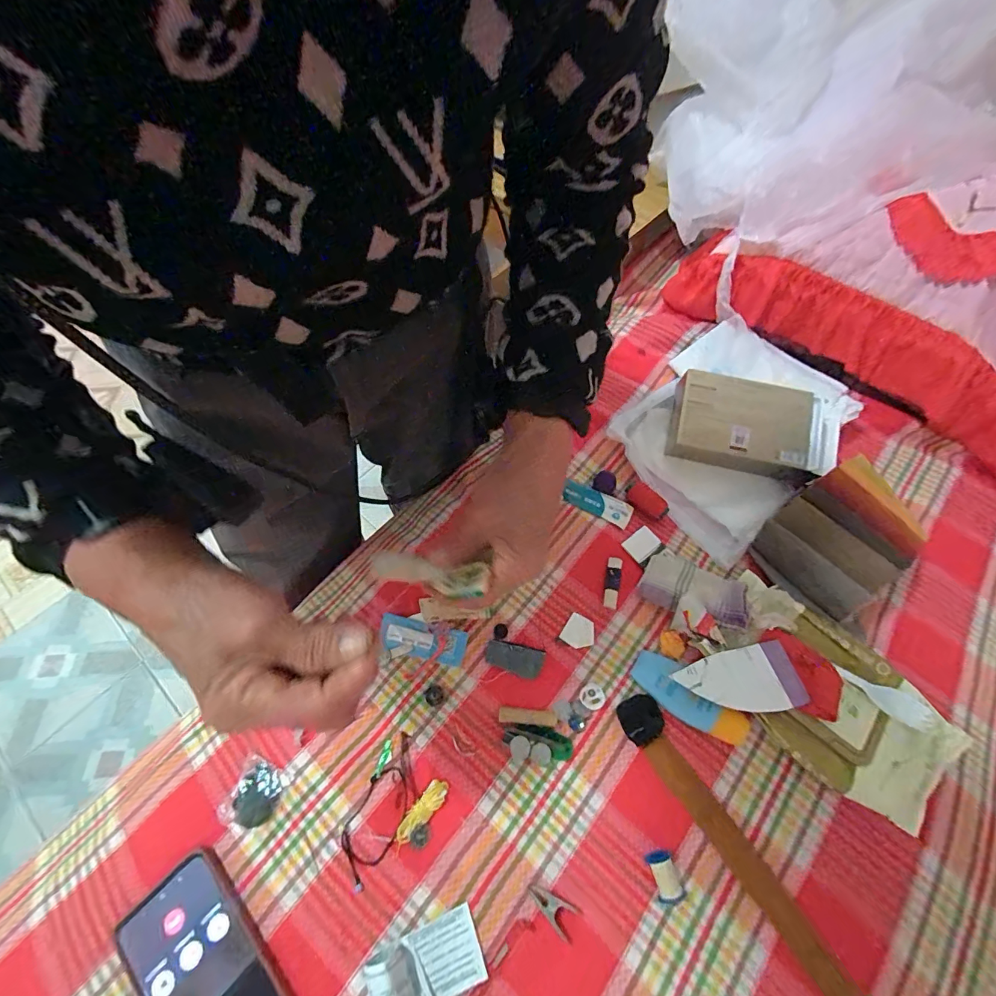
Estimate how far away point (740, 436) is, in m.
0.498
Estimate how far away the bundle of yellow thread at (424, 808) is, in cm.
37.8
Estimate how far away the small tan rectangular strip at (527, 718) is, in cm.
40.7
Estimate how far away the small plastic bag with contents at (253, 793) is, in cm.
38.6
